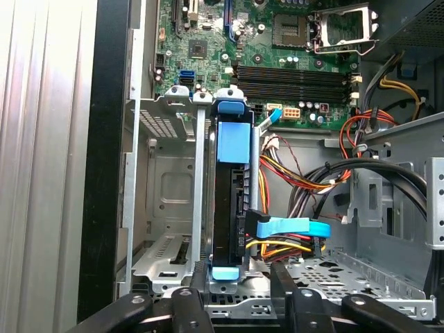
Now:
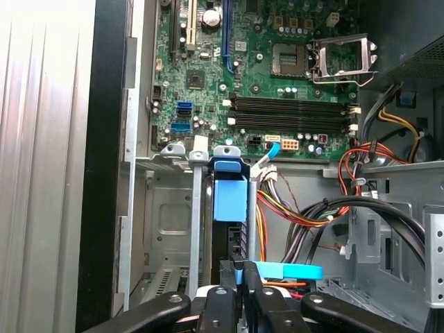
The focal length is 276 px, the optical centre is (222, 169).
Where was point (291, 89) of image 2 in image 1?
[292, 59]
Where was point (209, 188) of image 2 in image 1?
[213, 133]
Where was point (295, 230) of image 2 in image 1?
[297, 193]
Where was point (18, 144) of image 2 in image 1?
[21, 113]
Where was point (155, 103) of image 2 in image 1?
[158, 71]
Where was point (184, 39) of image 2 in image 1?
[187, 9]
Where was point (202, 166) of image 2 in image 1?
[206, 109]
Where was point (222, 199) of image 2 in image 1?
[225, 140]
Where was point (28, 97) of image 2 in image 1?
[31, 67]
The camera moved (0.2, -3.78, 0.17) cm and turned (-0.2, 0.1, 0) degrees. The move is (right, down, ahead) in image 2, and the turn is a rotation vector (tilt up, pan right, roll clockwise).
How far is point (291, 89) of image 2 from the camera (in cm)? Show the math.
Same point in image 1: (292, 59)
Lens distortion: small
With the camera's turn undone = (292, 59) rotated by (0.2, -0.1, 0) degrees = (292, 58)
Parallax in y = 58 − 89 = -31 px
Pixels from centre = 58 − 169 = -111 px
Depth = (focal length × move down − pixels from centre × move ahead) / parallax = (276 × (-3.78) − (-111) × 0.17) / (-31) = (-1043.28 − (-18.87)) / (-31) = -1024.41 / (-31) = 33.0 cm
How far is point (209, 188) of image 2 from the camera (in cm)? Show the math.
Same point in image 1: (213, 133)
Lens distortion: small
With the camera's turn undone = (213, 133) rotated by (0.2, -0.1, 0) degrees = (213, 132)
Parallax in y = 132 − 188 = -56 px
Pixels from centre = 132 − 169 = -37 px
Depth = (focal length × move down − pixels from centre × move ahead) / parallax = (276 × (-3.78) − (-37) × 0.17) / (-56) = (-1043.28 − (-6.29)) / (-56) = -1036.99 / (-56) = 18.5 cm
